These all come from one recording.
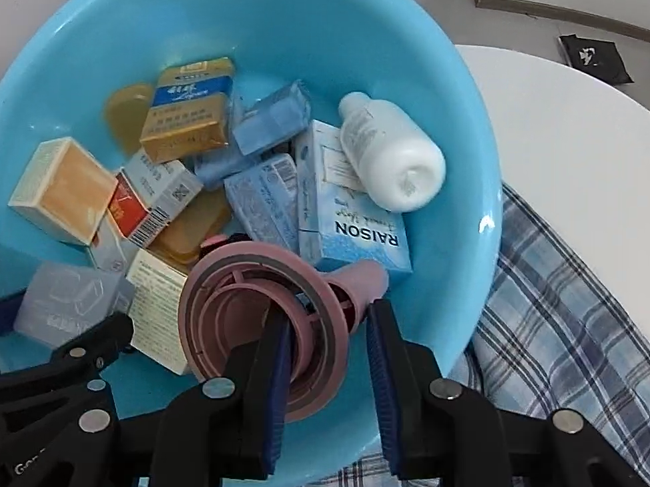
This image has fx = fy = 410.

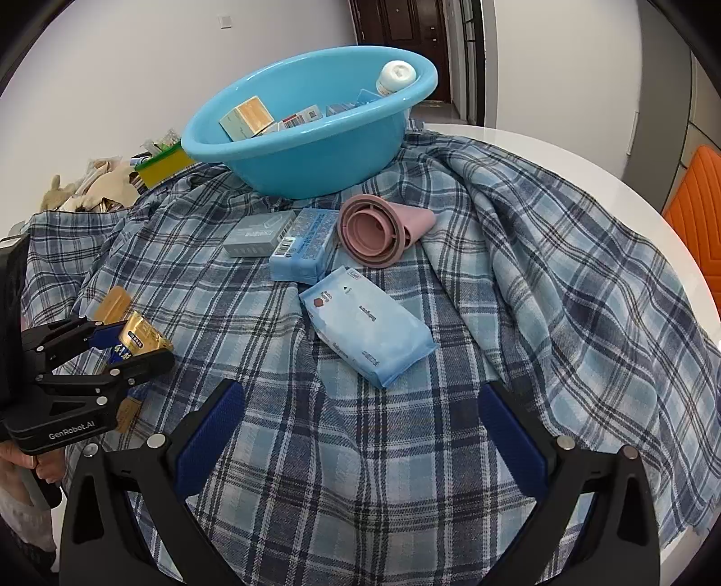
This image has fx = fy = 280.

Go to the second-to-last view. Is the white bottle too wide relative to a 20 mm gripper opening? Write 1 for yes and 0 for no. 1
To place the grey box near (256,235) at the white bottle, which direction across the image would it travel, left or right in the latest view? right
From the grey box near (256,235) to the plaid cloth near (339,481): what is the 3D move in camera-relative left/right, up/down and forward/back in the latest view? right by 83 mm, down by 147 mm, back by 121 mm
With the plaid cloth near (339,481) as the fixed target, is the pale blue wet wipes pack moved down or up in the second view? down
